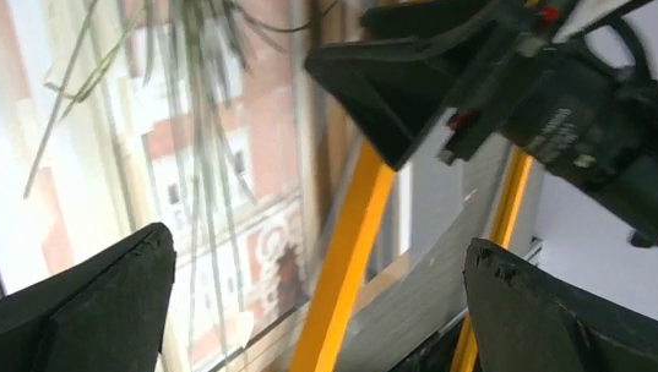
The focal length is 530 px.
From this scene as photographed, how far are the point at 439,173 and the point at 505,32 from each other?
28.9 cm

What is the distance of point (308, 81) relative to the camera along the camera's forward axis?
1.010ft

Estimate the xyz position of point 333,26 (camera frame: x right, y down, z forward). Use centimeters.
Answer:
(0.3, -9.5, 31.2)

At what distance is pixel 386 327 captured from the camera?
48.5cm

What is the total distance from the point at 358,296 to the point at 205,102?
0.230 m

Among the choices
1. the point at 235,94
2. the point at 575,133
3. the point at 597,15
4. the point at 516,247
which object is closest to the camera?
the point at 597,15

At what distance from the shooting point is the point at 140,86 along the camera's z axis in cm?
22.5

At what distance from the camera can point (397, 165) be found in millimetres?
273

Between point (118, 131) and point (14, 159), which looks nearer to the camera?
point (14, 159)

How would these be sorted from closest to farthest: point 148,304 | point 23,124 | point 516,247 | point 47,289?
point 47,289 < point 148,304 < point 23,124 < point 516,247

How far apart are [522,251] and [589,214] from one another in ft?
0.382

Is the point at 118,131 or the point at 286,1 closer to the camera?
the point at 118,131

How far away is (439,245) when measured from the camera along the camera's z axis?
1.751ft

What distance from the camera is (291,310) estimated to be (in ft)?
1.154

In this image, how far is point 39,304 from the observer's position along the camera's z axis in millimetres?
89

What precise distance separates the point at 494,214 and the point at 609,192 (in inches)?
15.89

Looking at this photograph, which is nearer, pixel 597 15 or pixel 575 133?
pixel 597 15

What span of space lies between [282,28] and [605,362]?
239mm

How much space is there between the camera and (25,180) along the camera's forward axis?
198mm

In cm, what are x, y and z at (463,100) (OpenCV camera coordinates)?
(5.9, -3.7, 22.9)

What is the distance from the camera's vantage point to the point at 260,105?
282 millimetres

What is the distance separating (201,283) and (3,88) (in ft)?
0.453

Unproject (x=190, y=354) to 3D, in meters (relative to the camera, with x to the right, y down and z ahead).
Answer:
(-0.075, 0.092, 0.290)
